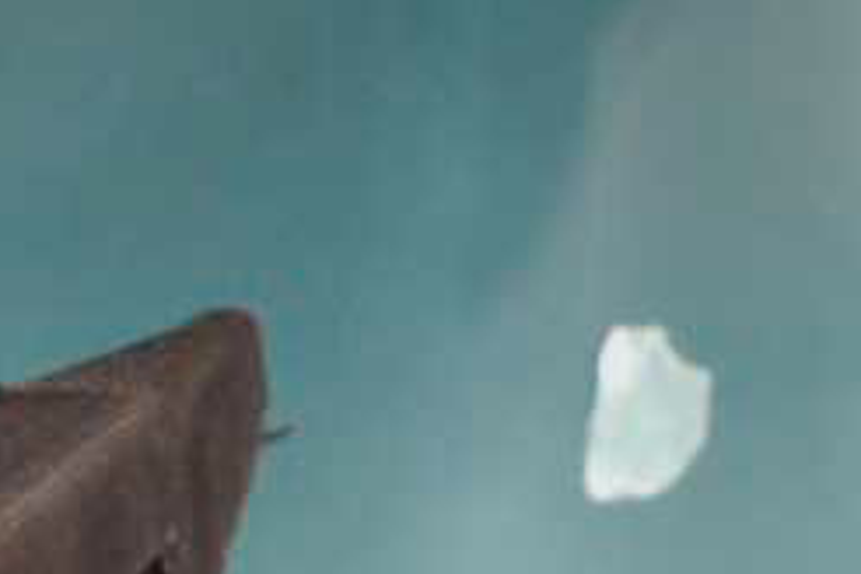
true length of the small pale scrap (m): 0.02
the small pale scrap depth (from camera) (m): 0.23
